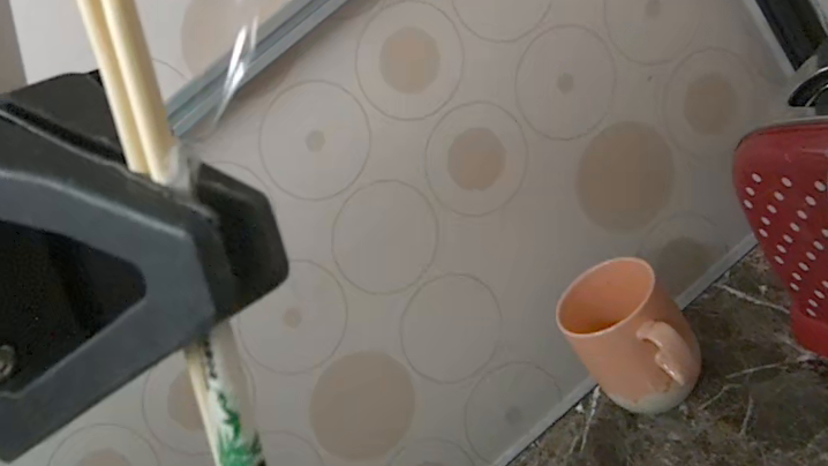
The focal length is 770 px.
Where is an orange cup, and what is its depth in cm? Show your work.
Position in the image: (624, 325)
Edge pixels: (586, 367), (677, 308)
Size in the image = √((677 - 586)² + (367 - 308)²) = 108 px
Real size ≈ 8.4 cm
Depth = focal length × real size / size in the image = 770 × 8.4 / 108 = 59.9 cm
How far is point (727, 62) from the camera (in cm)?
77.9
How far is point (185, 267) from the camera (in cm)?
12.1
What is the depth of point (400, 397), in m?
0.762
